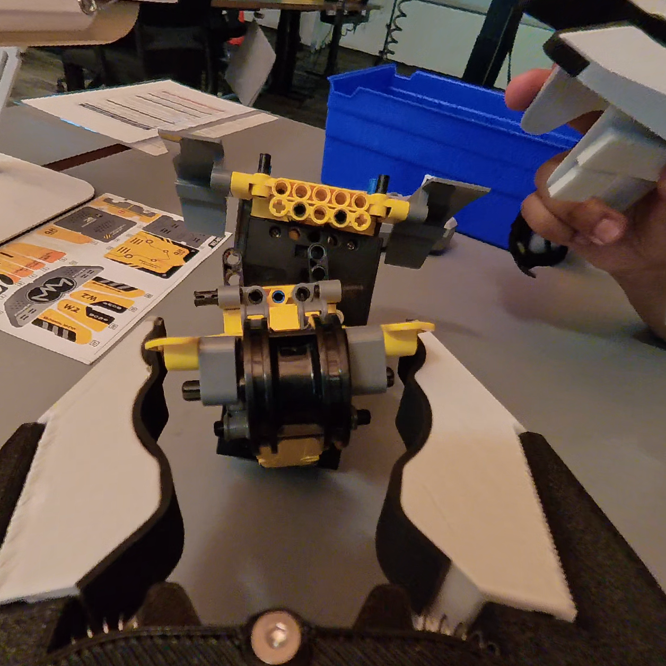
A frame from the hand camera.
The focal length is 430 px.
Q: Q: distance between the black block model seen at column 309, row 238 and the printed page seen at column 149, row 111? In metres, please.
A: 0.542 m
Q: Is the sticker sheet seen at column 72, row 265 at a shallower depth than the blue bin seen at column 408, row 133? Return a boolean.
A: True
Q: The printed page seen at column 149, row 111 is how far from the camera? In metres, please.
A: 0.589 m
